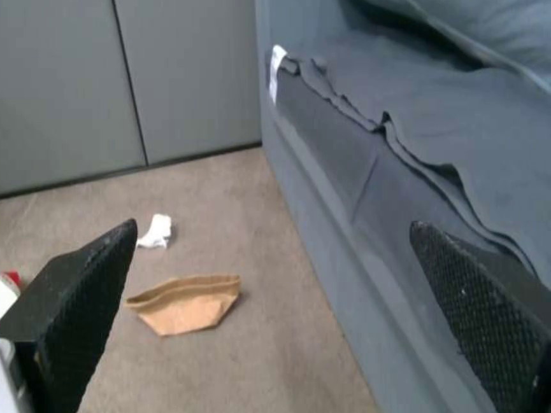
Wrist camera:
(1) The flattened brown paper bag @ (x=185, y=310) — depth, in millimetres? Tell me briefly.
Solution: Looking through the camera, the flattened brown paper bag @ (x=185, y=310) is about 601 millimetres away.
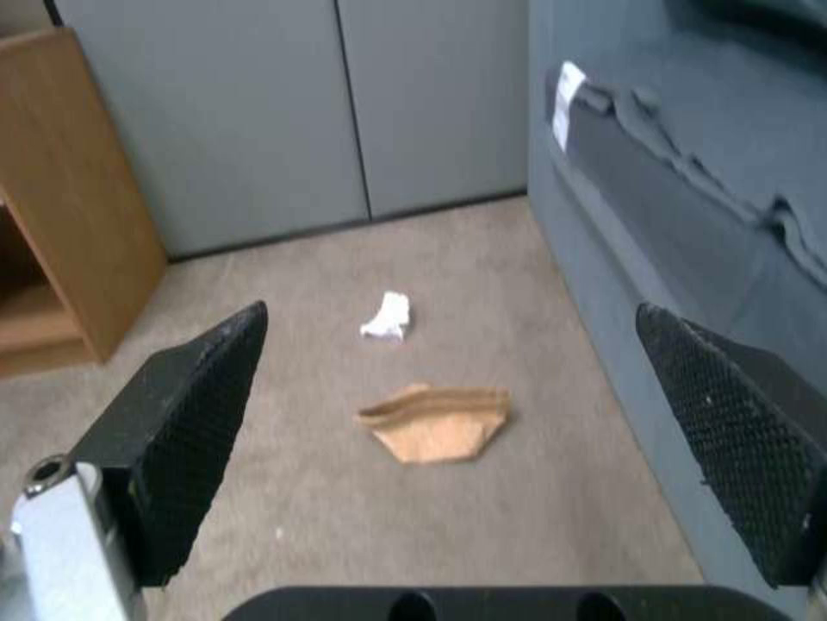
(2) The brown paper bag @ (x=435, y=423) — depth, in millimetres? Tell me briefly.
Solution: Looking through the camera, the brown paper bag @ (x=435, y=423) is about 619 millimetres away.
